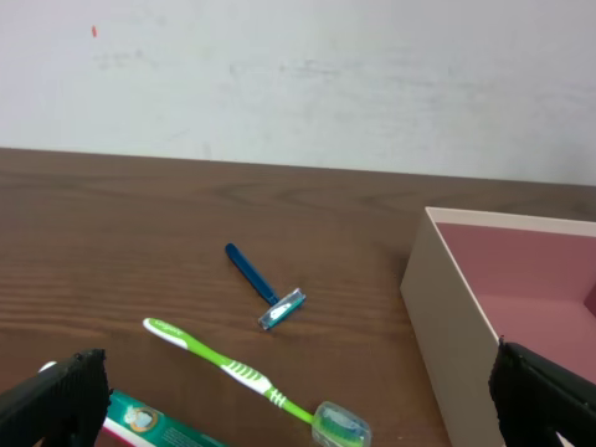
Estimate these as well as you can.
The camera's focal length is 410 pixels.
Along the approach axis, how far is the blue ribbed handle seen at (237, 258) ahead of the jaws? Use a full sentence.

To be level with the blue ribbed handle seen at (237, 258), the gripper must still advance 265 mm.

How far off is the green-and-white toothbrush from the fingertips in each gripper direction? Use a full sentence.

In the tool frame, the green-and-white toothbrush is offset from the fingertips by 29 mm to the right, 143 mm down and 91 mm forward.

Sideways adjustment for the blue ribbed handle seen at (237, 258)? Use a full sentence.

For the fingers to line up with the blue ribbed handle seen at (237, 258), the hand should shift 53 mm to the left.

